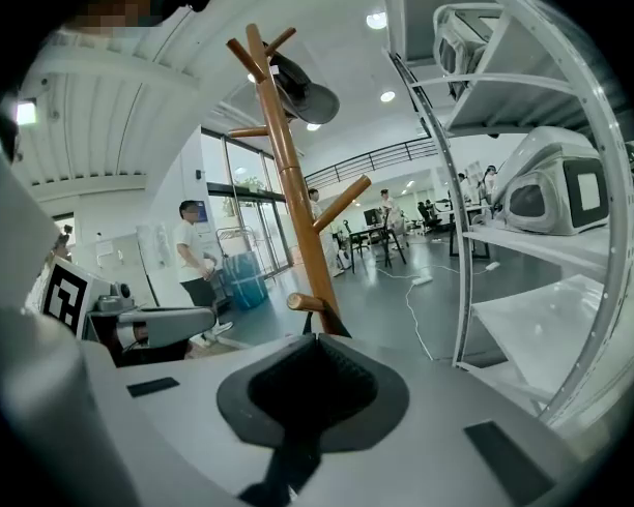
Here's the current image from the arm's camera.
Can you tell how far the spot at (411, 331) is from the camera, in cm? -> 101.7 cm
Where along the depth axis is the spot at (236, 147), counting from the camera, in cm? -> 400.6 cm
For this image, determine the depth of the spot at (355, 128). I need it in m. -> 4.768 m
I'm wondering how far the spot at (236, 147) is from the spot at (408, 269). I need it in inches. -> 218.8 in
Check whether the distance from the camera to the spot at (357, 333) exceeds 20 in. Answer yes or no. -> yes
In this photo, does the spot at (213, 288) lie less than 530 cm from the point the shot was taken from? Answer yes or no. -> yes
